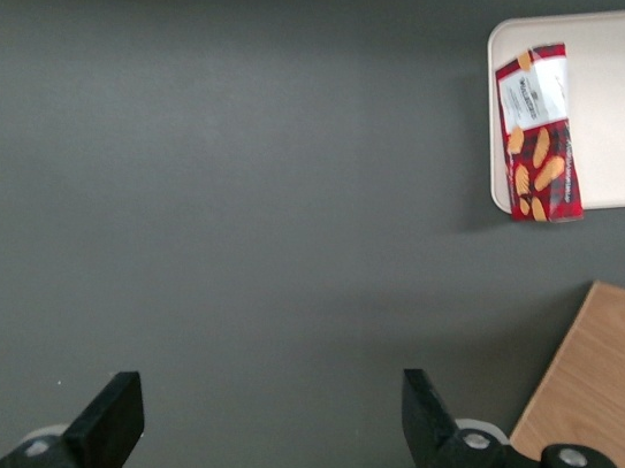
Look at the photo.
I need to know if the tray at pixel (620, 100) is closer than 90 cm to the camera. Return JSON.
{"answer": true}
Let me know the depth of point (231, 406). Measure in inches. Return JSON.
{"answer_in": 27.1}
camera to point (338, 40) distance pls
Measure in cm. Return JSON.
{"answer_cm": 61.8}
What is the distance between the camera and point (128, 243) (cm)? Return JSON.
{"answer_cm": 65.0}
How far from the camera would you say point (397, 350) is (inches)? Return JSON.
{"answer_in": 26.8}
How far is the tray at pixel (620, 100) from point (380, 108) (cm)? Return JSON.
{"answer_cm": 34.0}
